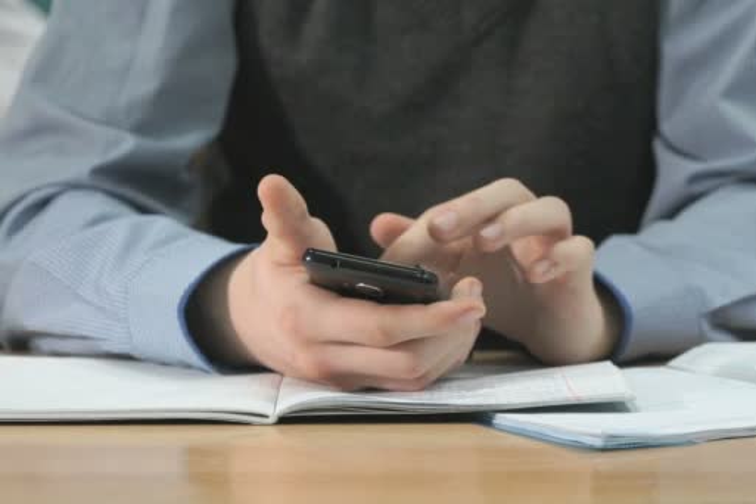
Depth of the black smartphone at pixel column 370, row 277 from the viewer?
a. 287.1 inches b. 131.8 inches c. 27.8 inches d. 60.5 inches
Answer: c.
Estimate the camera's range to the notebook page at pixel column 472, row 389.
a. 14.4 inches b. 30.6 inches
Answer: b.
